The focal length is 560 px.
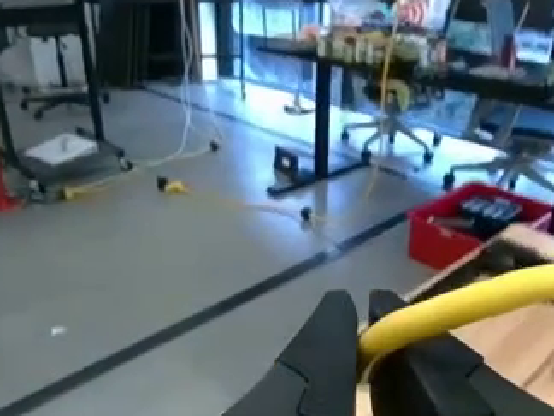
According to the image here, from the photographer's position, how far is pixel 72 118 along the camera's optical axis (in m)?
4.426

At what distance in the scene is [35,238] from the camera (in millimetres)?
2741

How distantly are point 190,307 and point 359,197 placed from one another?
136.2 centimetres

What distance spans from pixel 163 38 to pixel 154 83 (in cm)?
44.0

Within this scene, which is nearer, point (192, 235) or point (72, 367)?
point (72, 367)

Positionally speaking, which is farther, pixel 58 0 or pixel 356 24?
pixel 58 0

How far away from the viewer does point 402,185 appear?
3.348m

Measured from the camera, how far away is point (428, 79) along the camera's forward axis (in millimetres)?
2204

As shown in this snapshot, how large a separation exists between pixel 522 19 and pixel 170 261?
2432 mm

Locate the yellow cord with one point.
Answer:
[392, 324]

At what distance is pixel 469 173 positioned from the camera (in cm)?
337.7

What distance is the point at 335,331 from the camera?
84 millimetres

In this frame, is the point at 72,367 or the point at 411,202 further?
the point at 411,202

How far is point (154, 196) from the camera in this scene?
3.227 metres

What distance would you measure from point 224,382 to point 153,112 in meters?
3.423

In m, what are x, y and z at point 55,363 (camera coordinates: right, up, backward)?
(-0.747, -0.527, -1.892)

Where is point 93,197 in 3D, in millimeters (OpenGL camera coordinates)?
(-1040, 56, -3204)

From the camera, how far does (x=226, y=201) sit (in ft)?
10.334
